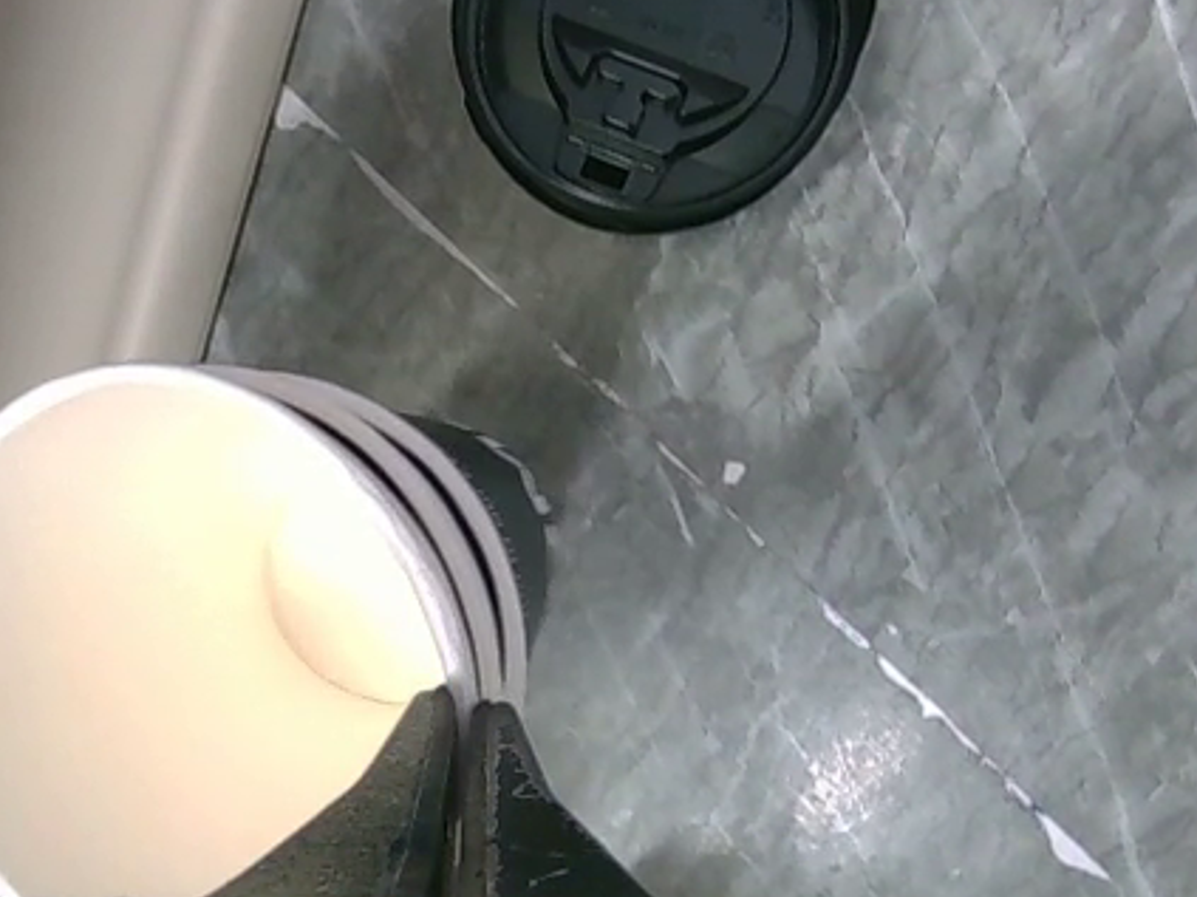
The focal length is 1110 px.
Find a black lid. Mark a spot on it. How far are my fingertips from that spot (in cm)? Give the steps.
Where the fingertips would meet: at (472, 722), depth ≈ 14.9 cm
Black lid: at (655, 52), depth ≈ 25.9 cm
Ahead = object depth − fingertip depth = 25.9 − 14.9 = 11.0 cm
Right of the fingertips ≈ 3.8 cm
Down from the fingertips ≈ -14.4 cm
Total distance = √(ahead² + right² + down²) = √(11.0² + 3.8² + (-14.4)²) = 18.5 cm
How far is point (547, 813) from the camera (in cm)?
10.1
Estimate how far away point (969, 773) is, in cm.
30.6
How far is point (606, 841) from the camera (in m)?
0.33
